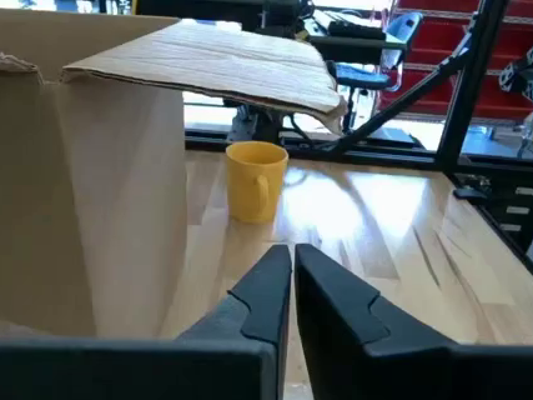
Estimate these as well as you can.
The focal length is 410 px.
Q: What is the length of the yellow mug located at 254,188 at its widest or tallest, whichever is longer? Use metres.
A: 0.114 m
Q: What depth would a depth sensor at the camera report for the yellow mug located at 254,188? Use metres.
A: 0.539 m
Q: In this image, is the yellow mug located at 254,188 narrower than 0.05 m? Answer yes or no.
A: no
